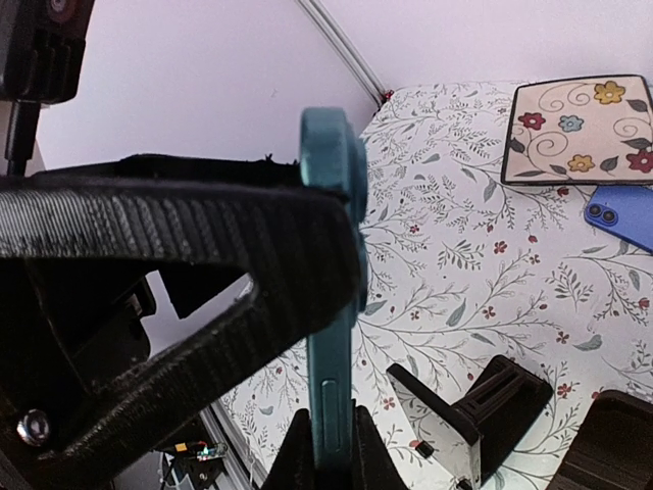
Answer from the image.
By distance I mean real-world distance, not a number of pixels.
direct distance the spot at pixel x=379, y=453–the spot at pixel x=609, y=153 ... 429 millimeters.
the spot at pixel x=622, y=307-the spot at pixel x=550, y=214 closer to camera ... The spot at pixel x=622, y=307.
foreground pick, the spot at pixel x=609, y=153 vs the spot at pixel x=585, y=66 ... The spot at pixel x=609, y=153.
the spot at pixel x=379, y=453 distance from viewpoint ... 67 millimeters.
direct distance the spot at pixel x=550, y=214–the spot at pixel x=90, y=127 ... 685 millimeters.
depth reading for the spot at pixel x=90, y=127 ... 470 millimeters.
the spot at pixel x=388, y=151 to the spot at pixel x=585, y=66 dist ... 371 millimeters.
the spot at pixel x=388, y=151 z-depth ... 599 millimeters.
